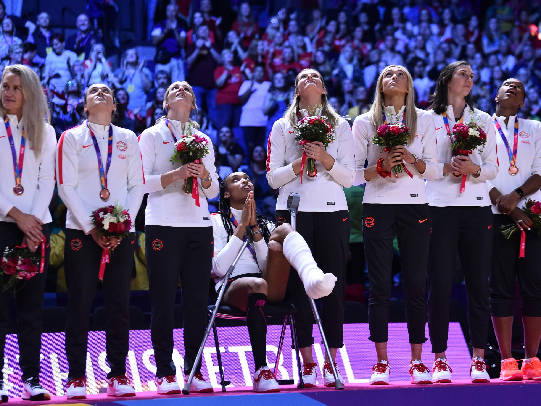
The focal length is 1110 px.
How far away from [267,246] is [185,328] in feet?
4.16

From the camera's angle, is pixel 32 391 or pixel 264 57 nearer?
pixel 32 391

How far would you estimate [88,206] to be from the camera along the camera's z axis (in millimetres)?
7168

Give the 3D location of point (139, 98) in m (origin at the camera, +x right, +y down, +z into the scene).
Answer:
(-1.93, -1.55, 16.50)

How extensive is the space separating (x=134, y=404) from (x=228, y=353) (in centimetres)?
307

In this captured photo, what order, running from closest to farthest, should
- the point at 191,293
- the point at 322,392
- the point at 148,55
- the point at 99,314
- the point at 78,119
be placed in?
the point at 322,392, the point at 191,293, the point at 99,314, the point at 78,119, the point at 148,55

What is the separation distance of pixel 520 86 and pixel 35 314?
4.57m

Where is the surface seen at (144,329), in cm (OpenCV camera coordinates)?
(-107, 107, 948)

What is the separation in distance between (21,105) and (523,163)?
4.06m

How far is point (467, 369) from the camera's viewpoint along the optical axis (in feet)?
31.1

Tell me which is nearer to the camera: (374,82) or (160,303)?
(160,303)

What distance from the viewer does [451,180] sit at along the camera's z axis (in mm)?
8422

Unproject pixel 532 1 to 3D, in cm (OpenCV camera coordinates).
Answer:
(515, -395, 2187)

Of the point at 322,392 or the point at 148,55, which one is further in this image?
the point at 148,55

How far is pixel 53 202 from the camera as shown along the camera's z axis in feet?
42.8

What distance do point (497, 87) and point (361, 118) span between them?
1177cm

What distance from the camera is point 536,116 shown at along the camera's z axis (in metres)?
19.3

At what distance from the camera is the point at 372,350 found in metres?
9.59

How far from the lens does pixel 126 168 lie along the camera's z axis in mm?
7547

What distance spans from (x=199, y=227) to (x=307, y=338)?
3.61ft

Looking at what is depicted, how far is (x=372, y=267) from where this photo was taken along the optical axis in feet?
26.0

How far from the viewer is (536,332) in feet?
27.8

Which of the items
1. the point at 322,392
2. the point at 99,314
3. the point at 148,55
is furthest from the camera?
the point at 148,55
